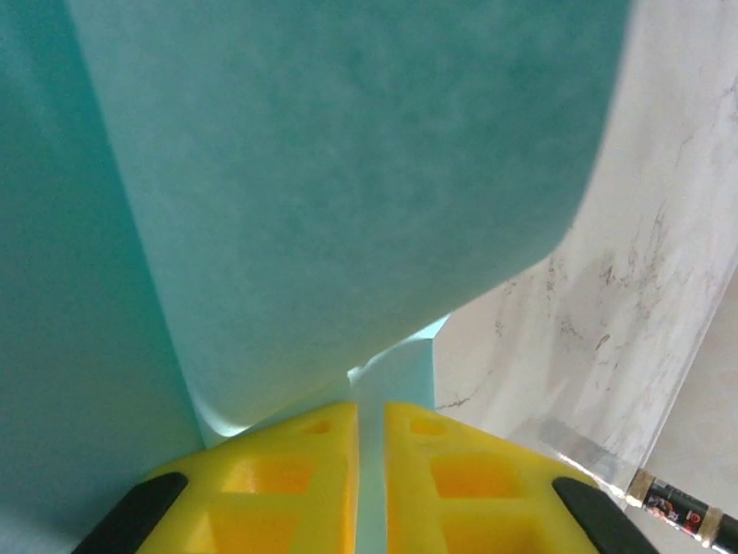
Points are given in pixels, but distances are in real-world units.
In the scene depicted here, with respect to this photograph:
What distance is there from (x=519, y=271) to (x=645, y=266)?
0.134 m

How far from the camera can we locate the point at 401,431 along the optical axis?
0.251 ft

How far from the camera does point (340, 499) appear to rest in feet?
0.197

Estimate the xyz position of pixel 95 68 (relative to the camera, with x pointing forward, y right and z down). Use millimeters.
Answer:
(46, -26, -20)

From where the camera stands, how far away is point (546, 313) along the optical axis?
0.490 ft

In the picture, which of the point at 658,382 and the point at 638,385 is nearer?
the point at 638,385

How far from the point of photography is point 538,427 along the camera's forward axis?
186 mm

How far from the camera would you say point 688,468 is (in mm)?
560

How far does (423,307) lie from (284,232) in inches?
1.56

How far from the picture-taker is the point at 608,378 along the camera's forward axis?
24.7cm

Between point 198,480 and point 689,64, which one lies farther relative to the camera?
point 689,64

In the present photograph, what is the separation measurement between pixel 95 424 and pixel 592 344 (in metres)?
0.192

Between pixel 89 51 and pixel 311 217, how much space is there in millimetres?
33

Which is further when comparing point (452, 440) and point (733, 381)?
point (733, 381)

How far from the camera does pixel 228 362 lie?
7.0 centimetres

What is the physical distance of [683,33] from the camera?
0.152 m

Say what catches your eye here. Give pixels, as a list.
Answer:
- paper [342,168]

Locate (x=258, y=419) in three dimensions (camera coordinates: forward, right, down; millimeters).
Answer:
(79, -18, 23)
